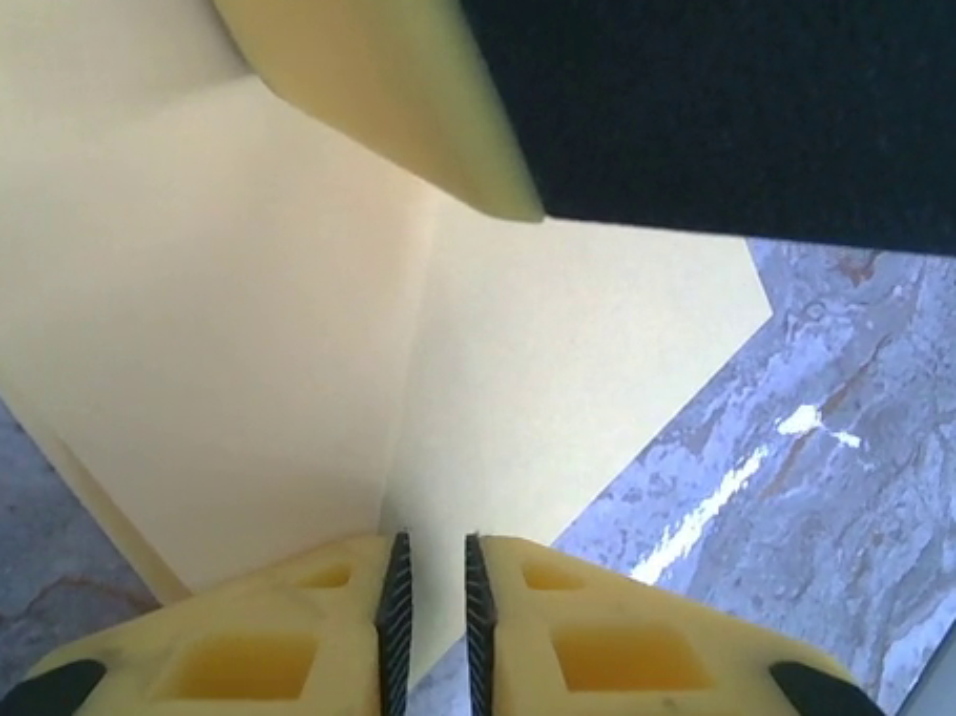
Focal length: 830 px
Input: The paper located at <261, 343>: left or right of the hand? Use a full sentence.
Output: Compared with the jaws, the paper located at <261, 343> is off to the left.
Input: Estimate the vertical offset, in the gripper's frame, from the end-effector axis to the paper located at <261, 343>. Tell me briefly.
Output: The gripper should go 1.1 in up.
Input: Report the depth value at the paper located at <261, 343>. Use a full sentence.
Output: By my estimate, the paper located at <261, 343> is 3.4 in from the camera.
